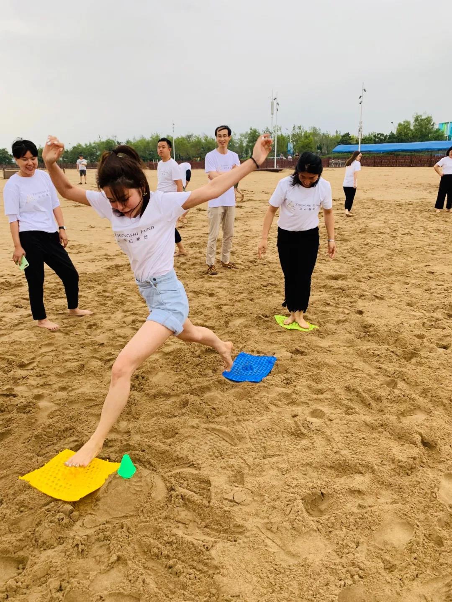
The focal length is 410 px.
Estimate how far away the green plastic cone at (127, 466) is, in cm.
246.3
